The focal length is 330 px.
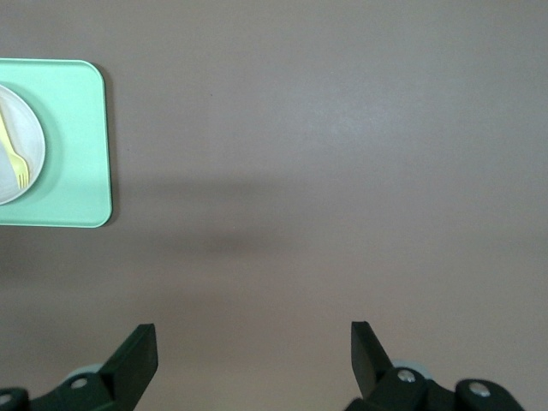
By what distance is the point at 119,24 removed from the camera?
0.50 m

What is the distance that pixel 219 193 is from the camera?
0.55m

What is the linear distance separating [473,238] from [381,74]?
1.005 feet

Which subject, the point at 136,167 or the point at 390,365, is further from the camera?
the point at 136,167

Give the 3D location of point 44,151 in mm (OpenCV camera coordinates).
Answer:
(-379, -91, 537)

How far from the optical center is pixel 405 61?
0.50 metres

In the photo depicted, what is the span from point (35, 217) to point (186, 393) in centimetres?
41.5

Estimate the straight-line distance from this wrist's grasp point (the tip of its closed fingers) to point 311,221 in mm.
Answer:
392

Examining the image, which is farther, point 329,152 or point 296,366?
point 296,366

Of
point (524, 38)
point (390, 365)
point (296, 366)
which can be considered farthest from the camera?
point (296, 366)

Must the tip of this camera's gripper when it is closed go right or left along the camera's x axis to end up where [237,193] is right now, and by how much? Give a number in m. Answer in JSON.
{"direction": "left", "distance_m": 0.052}

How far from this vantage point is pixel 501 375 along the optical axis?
0.59 meters

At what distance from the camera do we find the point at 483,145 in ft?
1.70

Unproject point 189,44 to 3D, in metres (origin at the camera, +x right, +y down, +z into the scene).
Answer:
(-0.133, -0.249, 0.506)

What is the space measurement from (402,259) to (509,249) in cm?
17.7

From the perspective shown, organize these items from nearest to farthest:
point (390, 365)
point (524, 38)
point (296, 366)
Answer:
1. point (390, 365)
2. point (524, 38)
3. point (296, 366)

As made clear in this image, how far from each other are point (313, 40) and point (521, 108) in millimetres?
335

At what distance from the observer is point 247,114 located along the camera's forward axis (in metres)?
0.52

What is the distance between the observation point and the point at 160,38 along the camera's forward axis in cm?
50.5

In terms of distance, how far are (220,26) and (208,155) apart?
0.639 ft

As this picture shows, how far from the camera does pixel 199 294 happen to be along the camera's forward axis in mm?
578

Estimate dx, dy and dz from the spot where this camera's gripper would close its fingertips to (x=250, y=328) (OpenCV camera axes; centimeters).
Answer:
(-3.5, 15.6, 42.3)

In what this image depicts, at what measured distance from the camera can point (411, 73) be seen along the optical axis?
0.50 metres

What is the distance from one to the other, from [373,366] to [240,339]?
521 mm

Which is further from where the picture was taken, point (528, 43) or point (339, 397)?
point (339, 397)

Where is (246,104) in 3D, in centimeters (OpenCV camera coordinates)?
(-4.7, -16.0, 51.9)

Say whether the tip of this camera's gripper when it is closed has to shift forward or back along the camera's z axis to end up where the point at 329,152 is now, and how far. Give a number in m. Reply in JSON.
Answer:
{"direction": "forward", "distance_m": 0.364}
